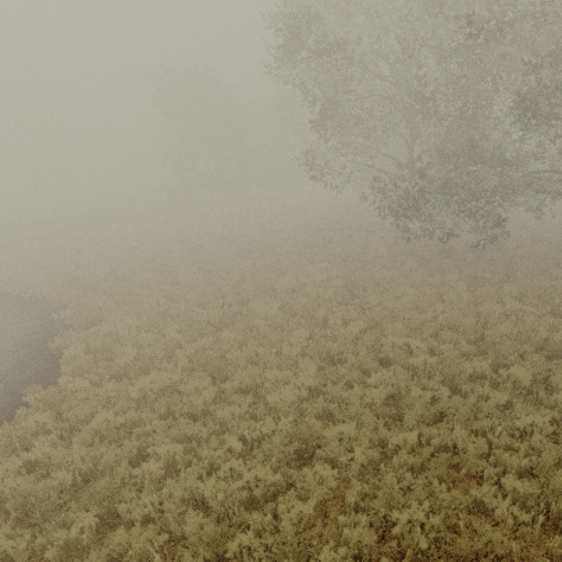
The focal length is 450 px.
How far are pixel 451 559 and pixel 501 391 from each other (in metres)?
5.09

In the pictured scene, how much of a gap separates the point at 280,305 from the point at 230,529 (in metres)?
9.94

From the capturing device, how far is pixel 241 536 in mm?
5329

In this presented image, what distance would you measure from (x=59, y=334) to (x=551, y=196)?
19611 mm

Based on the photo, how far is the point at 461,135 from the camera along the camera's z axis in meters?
19.5

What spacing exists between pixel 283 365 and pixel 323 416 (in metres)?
2.04

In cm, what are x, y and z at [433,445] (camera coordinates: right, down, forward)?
(261, 282, 707)

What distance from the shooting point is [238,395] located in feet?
29.6

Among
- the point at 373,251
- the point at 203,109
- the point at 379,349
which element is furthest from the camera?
the point at 203,109

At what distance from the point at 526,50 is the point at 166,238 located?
69.9 feet

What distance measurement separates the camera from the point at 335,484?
6662 millimetres

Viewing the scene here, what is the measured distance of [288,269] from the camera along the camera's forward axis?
19.6 metres

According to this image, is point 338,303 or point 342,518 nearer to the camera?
point 342,518

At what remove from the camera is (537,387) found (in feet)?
28.0

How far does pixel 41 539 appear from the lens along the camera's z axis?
20.1ft

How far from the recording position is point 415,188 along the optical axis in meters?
19.4

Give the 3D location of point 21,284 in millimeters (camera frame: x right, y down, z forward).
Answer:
(-10410, 311, 19924)

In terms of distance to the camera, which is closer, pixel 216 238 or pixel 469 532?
pixel 469 532

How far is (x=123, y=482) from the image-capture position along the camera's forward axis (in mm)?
7147

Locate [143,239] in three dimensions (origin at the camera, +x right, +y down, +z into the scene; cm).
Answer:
(-801, -227, 2866)

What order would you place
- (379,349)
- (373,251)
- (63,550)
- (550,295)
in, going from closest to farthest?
1. (63,550)
2. (379,349)
3. (550,295)
4. (373,251)

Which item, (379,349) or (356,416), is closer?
(356,416)
